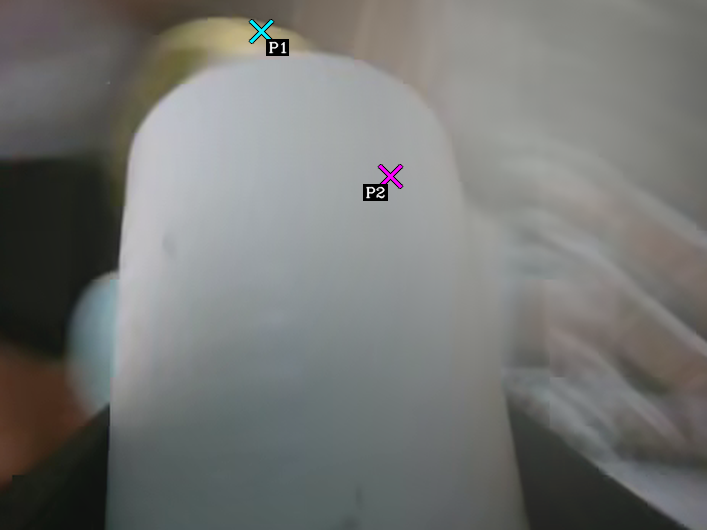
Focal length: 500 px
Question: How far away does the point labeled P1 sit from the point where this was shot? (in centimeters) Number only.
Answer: 37.1

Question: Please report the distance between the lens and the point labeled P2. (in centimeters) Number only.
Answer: 8.4

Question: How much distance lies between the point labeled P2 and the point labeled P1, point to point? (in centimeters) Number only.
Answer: 33.9

